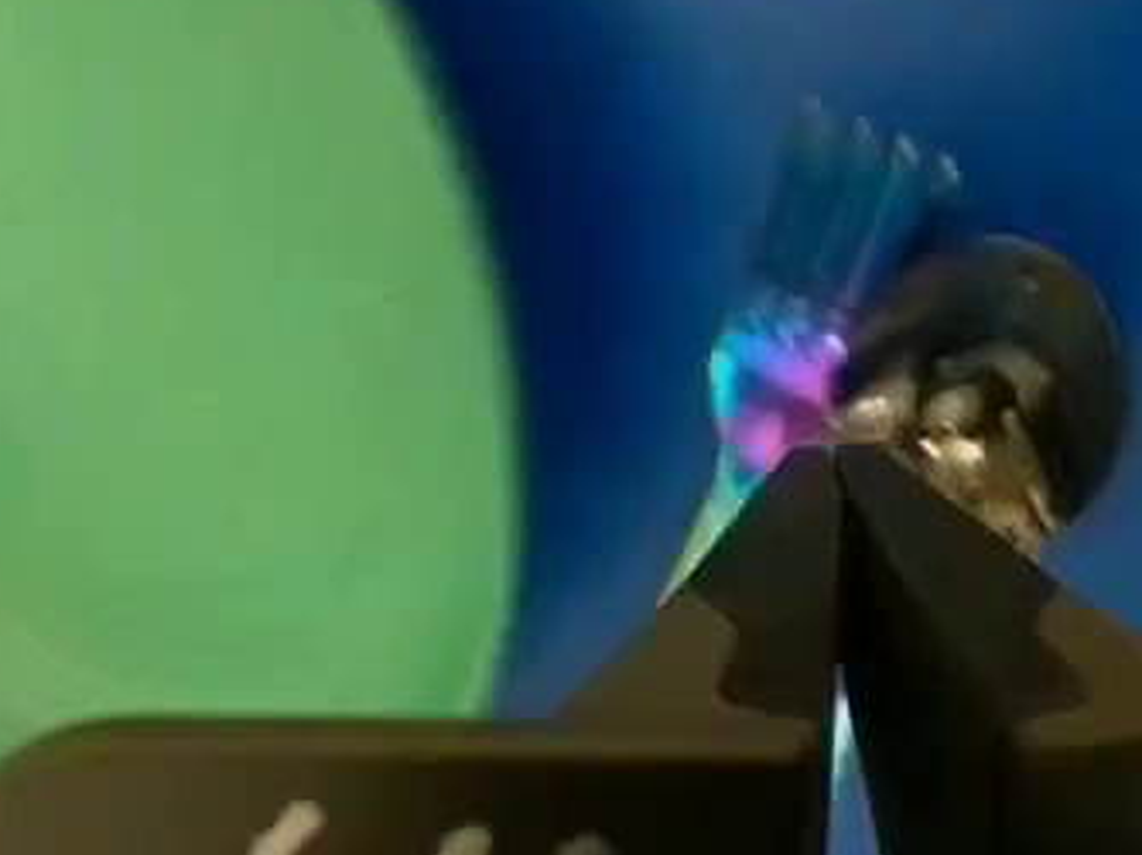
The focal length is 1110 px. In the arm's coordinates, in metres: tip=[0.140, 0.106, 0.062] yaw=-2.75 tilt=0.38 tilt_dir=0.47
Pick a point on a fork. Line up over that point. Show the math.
Fork: pixel (842, 210)
Spot straight below the gripper: (948, 277)
Error right in the image ~ -0.018 m
Error up in the image ~ 0.006 m
Image right, in the arm's axes = (cos(yaw), sin(yaw)) = (cos(-2.75), sin(-2.75)) = (-0.924, -0.382)
Image up, in the arm's axes = (-sin(yaw), cos(yaw)) = (0.382, -0.924)
Move = error right * image right + error up * image up = -0.018 * (-0.924, -0.382) + 0.006 * (0.382, -0.924) = (0.019, 0.001) m
Goal = tip + move = (0.140, 0.106) + (0.019, 0.001) = (0.159, 0.107) m
Distance to move = sqrt(0.019**2 + 0.001**2) = 0.019 m
Already lined up (within 0.02 m)? 0.019 < 0.02, so yes
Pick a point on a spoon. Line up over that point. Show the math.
Spoon: pixel (1013, 364)
Spot straight below the gripper: (948, 277)
Error right in the image ~ 0.011 m
Error up in the image ~ -0.009 m
Image right, in the arm's axes = (cos(yaw), sin(yaw)) = (cos(-2.75), sin(-2.75)) = (-0.924, -0.382)
Image up, in the arm's axes = (-sin(yaw), cos(yaw)) = (0.382, -0.924)
Move = error right * image right + error up * image up = 0.011 * (-0.924, -0.382) + (-0.009) * (0.382, -0.924) = (-0.014, 0.004) m
Goal = tip + move = (0.140, 0.106) + (-0.014, 0.004) = (0.126, 0.110) m
Distance to move = sqrt((-0.014)**2 + 0.004**2) = 0.015 m
Already lined up (within 0.02 m)? 0.015 < 0.02, so yes
